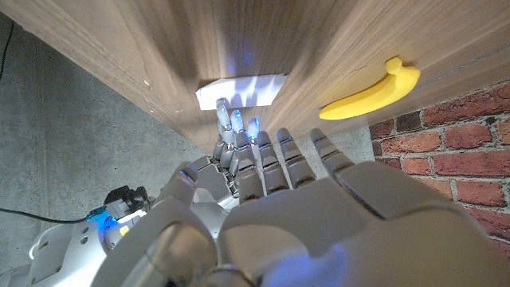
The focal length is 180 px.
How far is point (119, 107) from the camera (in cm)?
84.6
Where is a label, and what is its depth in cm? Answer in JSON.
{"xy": [240, 92], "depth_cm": 23.0}
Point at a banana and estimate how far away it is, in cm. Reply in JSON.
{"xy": [370, 96], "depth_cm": 27.6}
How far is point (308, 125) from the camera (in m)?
0.538
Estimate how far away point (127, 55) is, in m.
0.136
